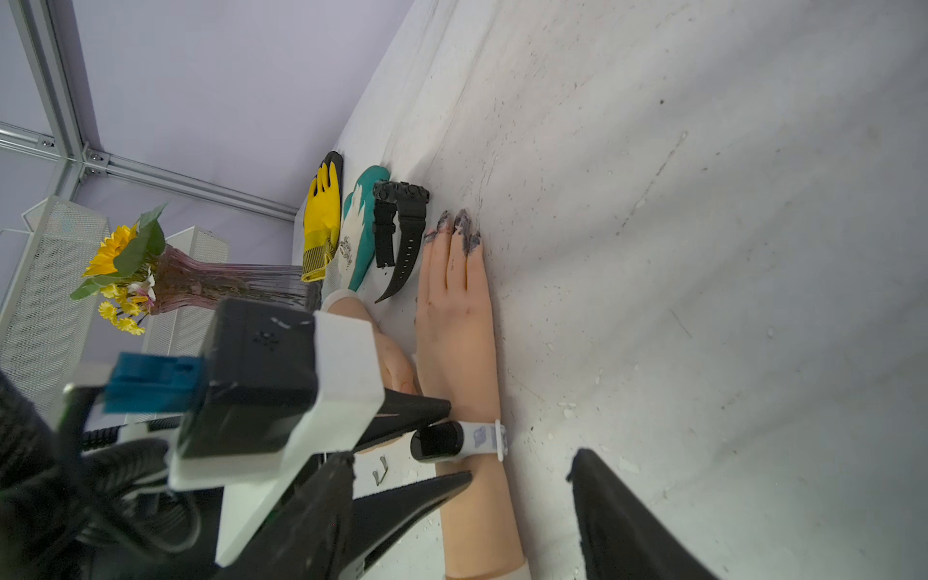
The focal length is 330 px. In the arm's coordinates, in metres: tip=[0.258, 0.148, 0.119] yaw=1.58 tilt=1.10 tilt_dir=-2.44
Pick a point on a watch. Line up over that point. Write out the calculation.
Watch: at (398, 198)
Spot straight below the gripper: (630, 437)
Offset right in the picture ~ -0.176 m
Offset up in the picture ~ 0.187 m
Picture right, in the arm's axes = (cos(yaw), sin(yaw)) = (cos(1.58), sin(1.58)) = (-0.009, 1.000)
Picture up, in the arm's axes = (-sin(yaw), cos(yaw)) = (-1.000, -0.009)
Move = offset right * picture right + offset up * picture up = -0.176 * (-0.009, 1.000) + 0.187 * (-1.000, -0.009) = (-0.185, -0.178) m
Goal = tip + move = (0.258, 0.148) + (-0.185, -0.178) = (0.073, -0.030) m
Distance to move = sqrt((-0.185)**2 + (-0.178)**2) = 0.257 m
Lined up to begin with (within 0.02 m)? 0.257 >= 0.02, so no
